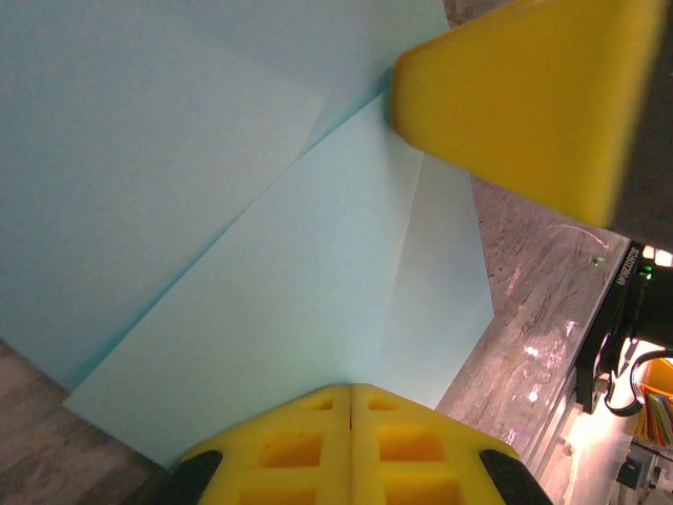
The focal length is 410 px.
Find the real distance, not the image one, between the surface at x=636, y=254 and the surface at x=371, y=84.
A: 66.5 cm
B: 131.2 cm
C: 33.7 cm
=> C
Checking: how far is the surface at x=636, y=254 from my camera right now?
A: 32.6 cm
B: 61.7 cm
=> A
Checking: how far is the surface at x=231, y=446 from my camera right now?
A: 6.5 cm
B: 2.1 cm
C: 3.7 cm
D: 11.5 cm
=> A
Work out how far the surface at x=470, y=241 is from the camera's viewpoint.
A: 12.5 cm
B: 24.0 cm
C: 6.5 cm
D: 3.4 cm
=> A
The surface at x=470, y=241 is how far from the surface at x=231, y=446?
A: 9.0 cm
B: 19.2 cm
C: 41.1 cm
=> A
